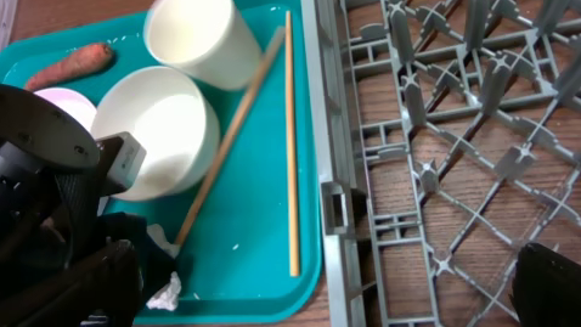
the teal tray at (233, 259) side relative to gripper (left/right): left
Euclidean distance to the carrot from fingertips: 41.3 centimetres
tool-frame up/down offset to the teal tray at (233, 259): 17.4 centimetres down
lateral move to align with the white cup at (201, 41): 9.8 centimetres left
